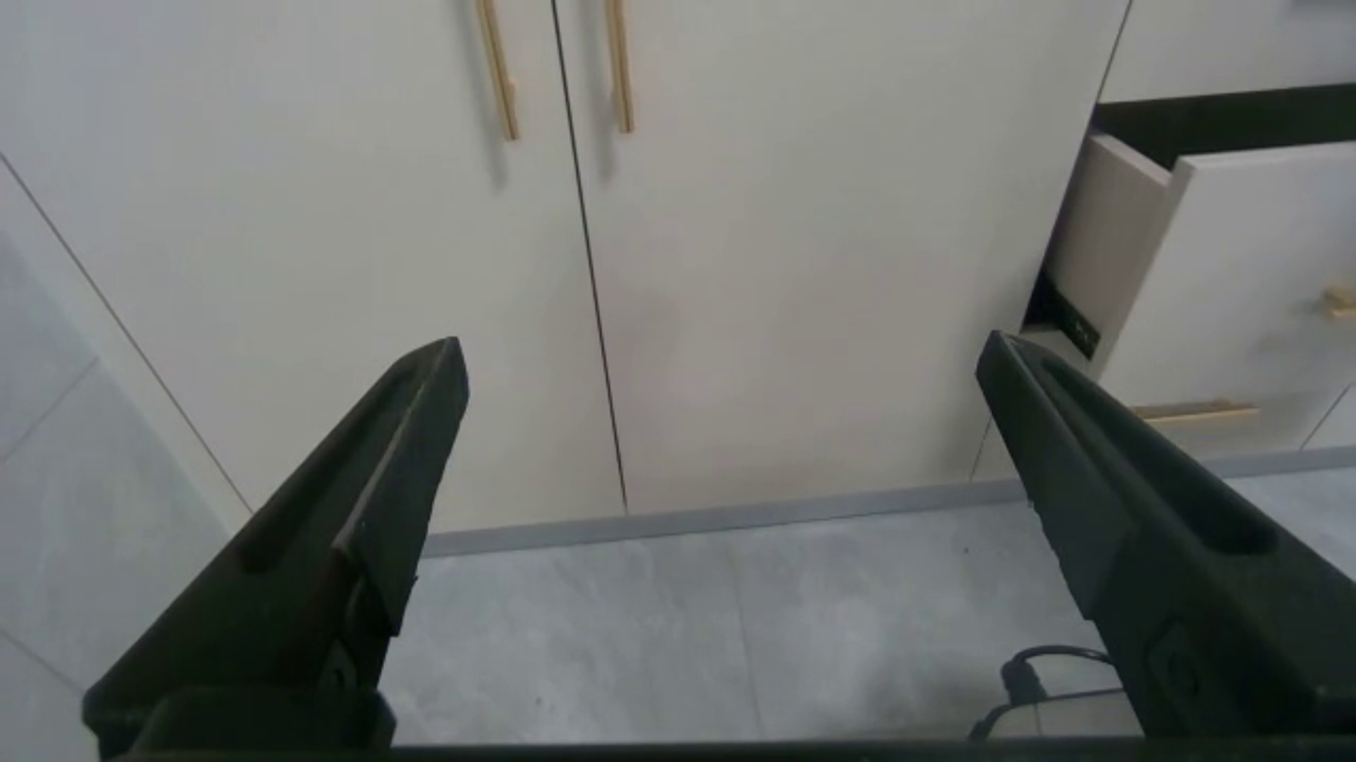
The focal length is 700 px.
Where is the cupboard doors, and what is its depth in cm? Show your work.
Position in the image: (700, 233)
Edges: (592, 256), (1043, 256)
Apparent size = 1043 − 592 = 451 px
Actual size ≈ 40.0 cm
Distance from the camera = focal length × actual size ÷ apparent size = 700 × 40.0 ÷ 451 = 62.1 cm
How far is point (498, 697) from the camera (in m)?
0.75
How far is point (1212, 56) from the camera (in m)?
0.52
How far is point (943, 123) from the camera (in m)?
0.53
